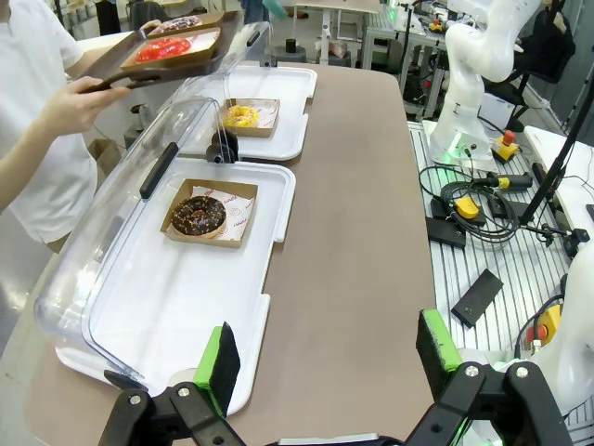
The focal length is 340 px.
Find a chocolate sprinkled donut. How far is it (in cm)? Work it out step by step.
Pixel: (199, 216)
Edge pixels: (173, 214), (225, 217)
Apparent size = sqrt((225 - 173)^2 + (217 - 214)^2) = 52 px
Real size: about 8.9 cm
Depth = focal length * real size / apparent size = 340 * 8.9 / 52 = 58.2 cm
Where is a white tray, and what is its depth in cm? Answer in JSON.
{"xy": [161, 299], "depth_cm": 47.6}
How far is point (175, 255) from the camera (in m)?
0.528
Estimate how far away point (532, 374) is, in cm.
7.6
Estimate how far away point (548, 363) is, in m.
0.329
